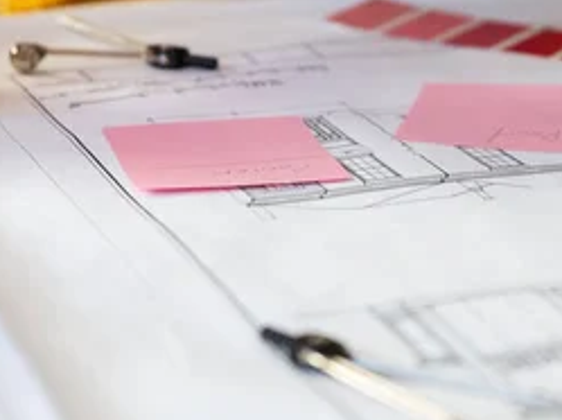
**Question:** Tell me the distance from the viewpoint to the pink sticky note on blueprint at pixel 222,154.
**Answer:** 770 mm

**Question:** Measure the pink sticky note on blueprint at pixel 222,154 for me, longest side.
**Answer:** 74 mm

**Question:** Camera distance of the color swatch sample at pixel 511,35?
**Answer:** 917 mm

